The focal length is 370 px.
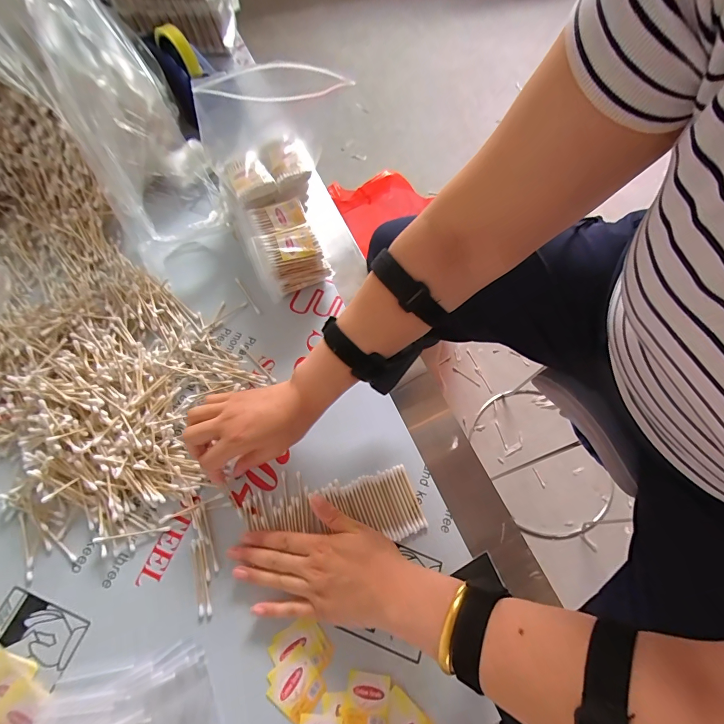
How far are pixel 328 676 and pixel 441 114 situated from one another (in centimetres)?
188.9

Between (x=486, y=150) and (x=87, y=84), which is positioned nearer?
(x=486, y=150)

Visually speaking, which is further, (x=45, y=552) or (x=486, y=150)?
(x=45, y=552)

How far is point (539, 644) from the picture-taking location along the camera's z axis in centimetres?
23.2

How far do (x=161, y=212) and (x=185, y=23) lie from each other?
0.600 meters

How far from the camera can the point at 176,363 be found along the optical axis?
462 mm

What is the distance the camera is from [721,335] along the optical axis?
7.37 inches

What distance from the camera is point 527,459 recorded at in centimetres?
88.5

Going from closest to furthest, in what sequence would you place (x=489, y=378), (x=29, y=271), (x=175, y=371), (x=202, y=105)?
(x=202, y=105), (x=175, y=371), (x=29, y=271), (x=489, y=378)

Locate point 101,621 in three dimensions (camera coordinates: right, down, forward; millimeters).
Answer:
(-257, 255, 360)

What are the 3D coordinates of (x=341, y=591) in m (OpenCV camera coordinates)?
(-0.019, 0.211, 0.335)

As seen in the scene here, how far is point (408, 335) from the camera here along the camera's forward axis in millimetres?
354

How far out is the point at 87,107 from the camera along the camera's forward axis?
0.484 m

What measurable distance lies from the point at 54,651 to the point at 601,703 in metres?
0.459

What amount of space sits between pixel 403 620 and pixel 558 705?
0.117 m

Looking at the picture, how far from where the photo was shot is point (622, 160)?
8.73 inches

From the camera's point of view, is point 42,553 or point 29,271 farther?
point 29,271

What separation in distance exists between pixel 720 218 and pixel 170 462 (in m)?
0.490

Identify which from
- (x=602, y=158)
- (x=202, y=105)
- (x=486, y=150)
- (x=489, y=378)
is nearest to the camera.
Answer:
(x=602, y=158)

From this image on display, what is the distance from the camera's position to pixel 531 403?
95.5cm

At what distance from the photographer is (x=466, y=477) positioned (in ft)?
2.687

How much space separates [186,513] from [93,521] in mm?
95

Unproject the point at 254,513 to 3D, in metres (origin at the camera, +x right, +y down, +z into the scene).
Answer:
(-0.118, 0.166, 0.400)
